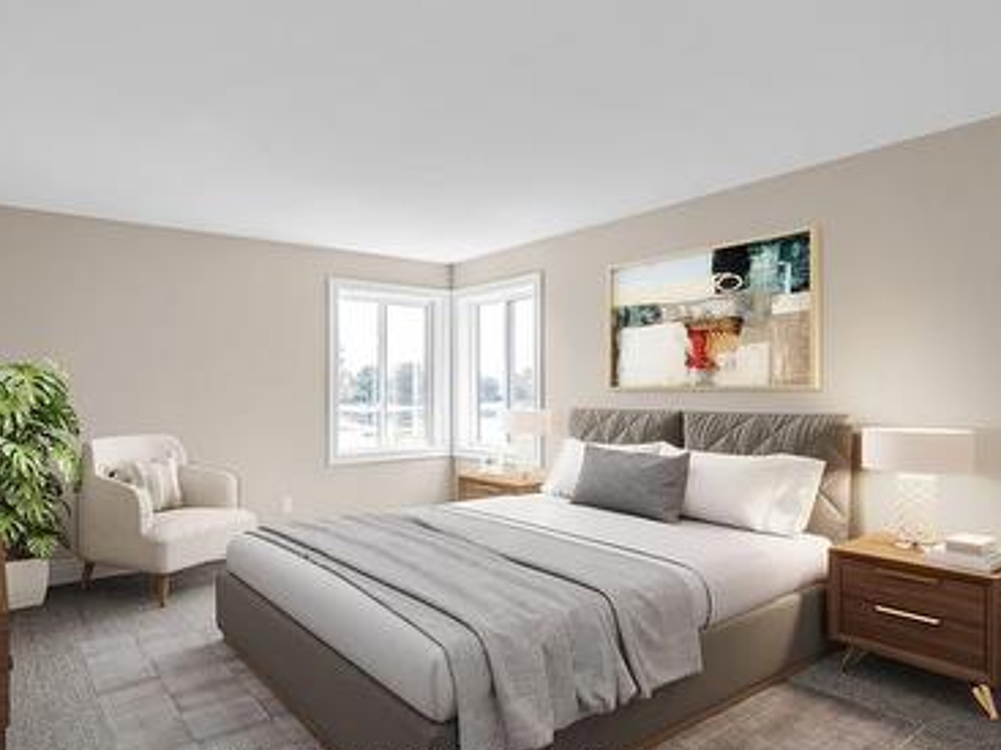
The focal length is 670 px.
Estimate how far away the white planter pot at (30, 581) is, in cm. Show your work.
Edges: (27, 558), (27, 609)
Real span ≈ 29.7 cm
Span in the image = 609 − 558 = 51 px
Depth = focal length × real span / span in the image = 670 × 29.7 / 51 = 390.2 cm
